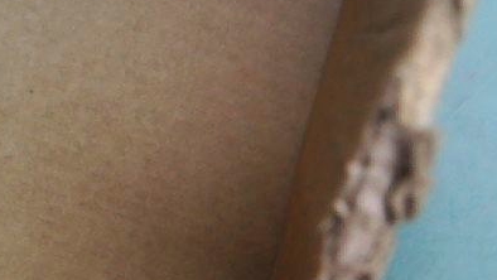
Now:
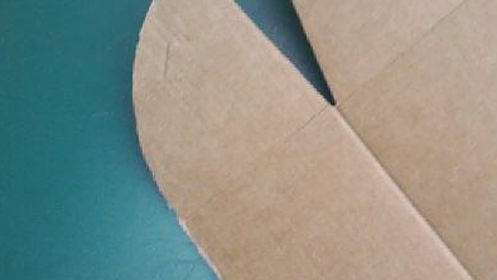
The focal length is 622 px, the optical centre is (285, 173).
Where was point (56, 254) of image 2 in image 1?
out of view
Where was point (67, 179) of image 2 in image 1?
out of view
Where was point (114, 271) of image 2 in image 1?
out of view
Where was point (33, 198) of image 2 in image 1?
out of view
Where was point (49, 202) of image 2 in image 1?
out of view
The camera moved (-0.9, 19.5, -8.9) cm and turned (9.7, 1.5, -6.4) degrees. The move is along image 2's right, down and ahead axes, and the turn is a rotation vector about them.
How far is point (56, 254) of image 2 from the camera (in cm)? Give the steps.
Same point in image 1: out of view, so can't triangulate
Depth by eye ≈ 30.7 cm
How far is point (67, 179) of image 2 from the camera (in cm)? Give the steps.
Same point in image 1: out of view, so can't triangulate
Depth by eye ≈ 31.1 cm
